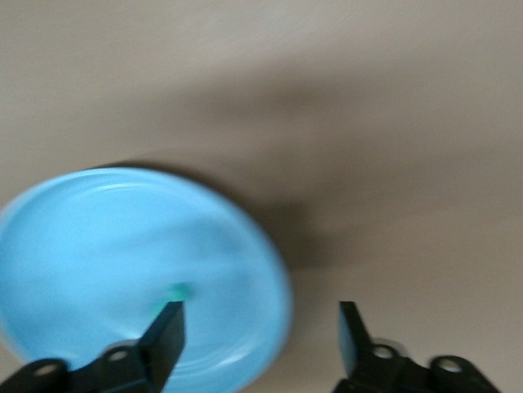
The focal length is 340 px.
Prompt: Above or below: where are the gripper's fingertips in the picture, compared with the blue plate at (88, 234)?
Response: In the picture, the gripper's fingertips are below the blue plate at (88, 234).

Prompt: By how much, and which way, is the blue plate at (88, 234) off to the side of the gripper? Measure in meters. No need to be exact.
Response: Close to 0.12m to the left.

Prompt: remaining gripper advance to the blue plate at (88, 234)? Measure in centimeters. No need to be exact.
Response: 7cm from the fingertips.

